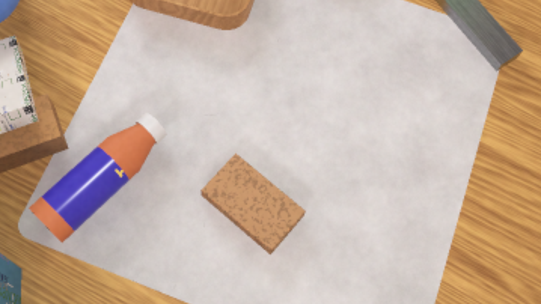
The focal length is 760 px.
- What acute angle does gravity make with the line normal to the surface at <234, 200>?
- 0°
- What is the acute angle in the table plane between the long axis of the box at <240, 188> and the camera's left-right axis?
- 40°
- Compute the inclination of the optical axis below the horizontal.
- 71°
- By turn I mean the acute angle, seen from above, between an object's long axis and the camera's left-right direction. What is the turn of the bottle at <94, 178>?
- 47°
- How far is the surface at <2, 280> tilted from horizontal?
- 89°
